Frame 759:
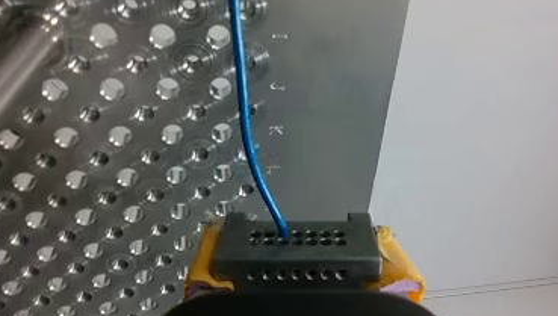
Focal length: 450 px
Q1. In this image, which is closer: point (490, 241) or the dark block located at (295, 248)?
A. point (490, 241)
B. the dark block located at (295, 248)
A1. B. the dark block located at (295, 248)

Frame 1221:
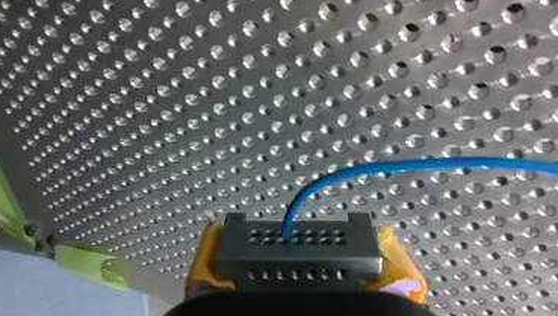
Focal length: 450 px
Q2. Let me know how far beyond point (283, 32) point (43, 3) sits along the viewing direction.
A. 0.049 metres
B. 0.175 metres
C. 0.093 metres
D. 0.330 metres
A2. A. 0.049 metres

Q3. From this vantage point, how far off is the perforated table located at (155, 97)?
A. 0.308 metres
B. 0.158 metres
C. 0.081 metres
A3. A. 0.308 metres

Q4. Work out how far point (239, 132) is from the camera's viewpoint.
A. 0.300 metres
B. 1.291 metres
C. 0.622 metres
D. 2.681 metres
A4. A. 0.300 metres

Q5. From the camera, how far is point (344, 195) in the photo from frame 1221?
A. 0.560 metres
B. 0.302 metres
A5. B. 0.302 metres

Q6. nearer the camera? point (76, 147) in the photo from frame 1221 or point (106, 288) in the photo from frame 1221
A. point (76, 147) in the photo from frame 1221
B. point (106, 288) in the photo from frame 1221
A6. A. point (76, 147) in the photo from frame 1221

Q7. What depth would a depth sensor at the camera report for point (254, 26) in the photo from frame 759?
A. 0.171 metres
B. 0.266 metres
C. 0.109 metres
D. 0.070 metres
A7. A. 0.171 metres

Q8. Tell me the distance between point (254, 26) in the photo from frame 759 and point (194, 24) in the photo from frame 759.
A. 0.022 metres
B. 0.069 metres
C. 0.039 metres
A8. A. 0.022 metres

